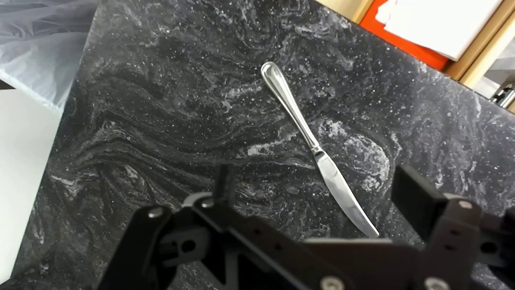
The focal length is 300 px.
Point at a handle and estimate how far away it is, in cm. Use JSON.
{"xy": [270, 71], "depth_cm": 32.2}
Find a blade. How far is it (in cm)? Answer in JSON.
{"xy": [336, 184], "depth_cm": 33.2}
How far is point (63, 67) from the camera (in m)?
0.657
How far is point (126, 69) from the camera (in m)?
0.368
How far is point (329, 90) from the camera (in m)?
0.316
